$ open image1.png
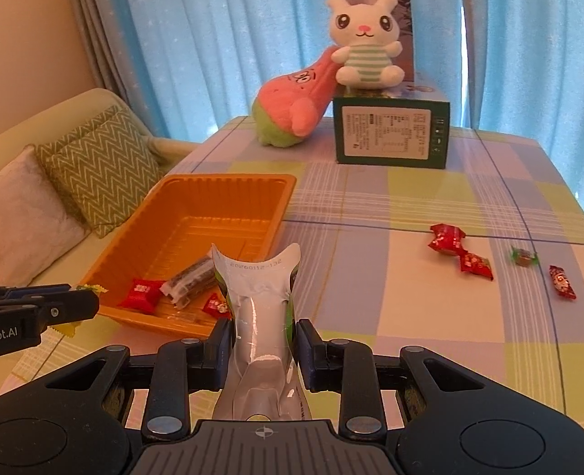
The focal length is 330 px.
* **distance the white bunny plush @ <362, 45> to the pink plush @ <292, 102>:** 185 mm
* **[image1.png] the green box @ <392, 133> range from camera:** 558 mm
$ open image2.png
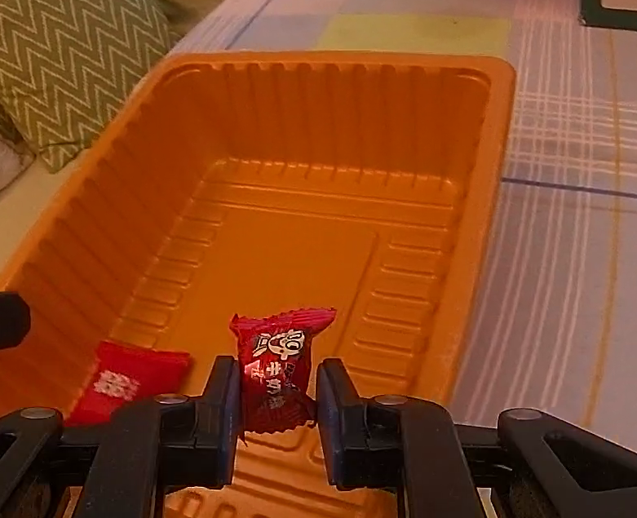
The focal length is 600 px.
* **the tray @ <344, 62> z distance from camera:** 322 mm
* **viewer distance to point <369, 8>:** 484 mm
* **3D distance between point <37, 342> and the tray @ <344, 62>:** 218 mm
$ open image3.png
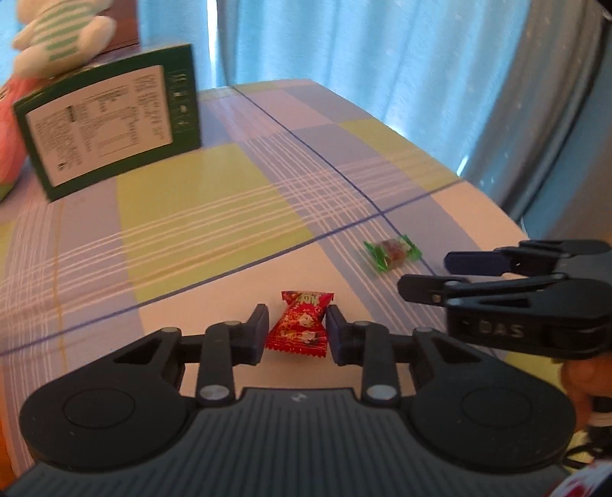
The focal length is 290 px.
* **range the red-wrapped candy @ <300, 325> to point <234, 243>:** 102 mm
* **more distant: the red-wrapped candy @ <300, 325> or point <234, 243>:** point <234, 243>
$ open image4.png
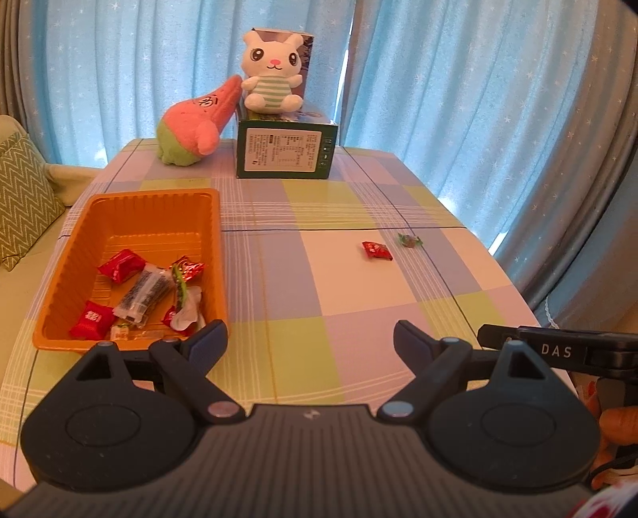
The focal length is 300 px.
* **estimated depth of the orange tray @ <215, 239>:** 351 mm
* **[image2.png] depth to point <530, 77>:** 383 mm
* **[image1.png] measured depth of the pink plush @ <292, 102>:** 630 mm
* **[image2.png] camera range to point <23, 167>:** 1042 mm
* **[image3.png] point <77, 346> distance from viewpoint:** 147 mm
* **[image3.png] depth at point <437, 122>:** 715 mm
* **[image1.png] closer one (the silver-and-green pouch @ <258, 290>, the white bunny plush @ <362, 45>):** the silver-and-green pouch
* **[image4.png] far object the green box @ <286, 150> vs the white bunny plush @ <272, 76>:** the green box
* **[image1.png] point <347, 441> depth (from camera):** 54 mm
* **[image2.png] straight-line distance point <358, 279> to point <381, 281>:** 12 mm
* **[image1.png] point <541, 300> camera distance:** 335 mm
